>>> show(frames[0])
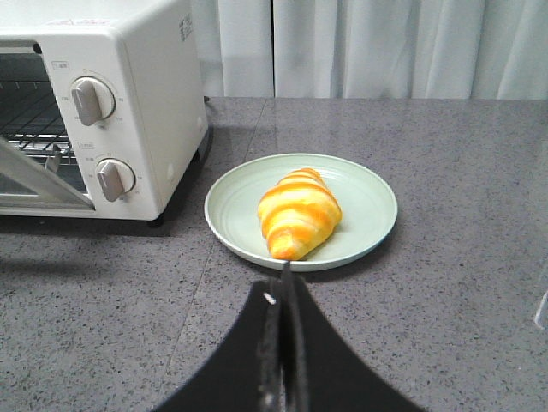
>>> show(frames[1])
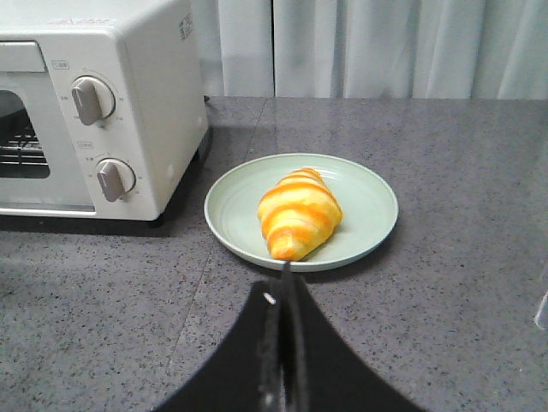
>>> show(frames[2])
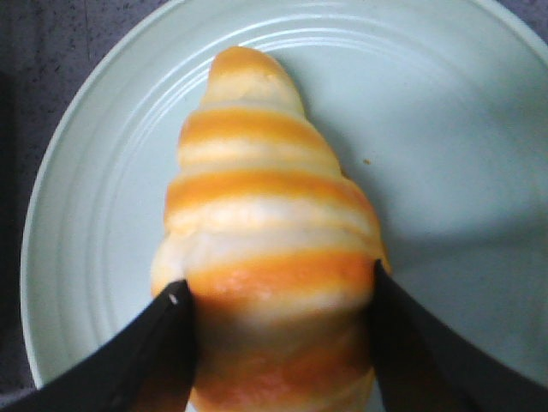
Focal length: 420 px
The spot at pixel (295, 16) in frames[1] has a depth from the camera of 67.0 cm.
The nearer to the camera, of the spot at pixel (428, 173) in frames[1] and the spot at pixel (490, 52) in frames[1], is the spot at pixel (428, 173) in frames[1].
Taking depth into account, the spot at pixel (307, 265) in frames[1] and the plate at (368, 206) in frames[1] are 12.8 cm apart.
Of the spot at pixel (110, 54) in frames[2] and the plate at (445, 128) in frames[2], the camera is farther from the spot at pixel (110, 54) in frames[2].
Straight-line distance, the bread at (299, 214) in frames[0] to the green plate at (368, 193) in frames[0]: 11.3 cm.
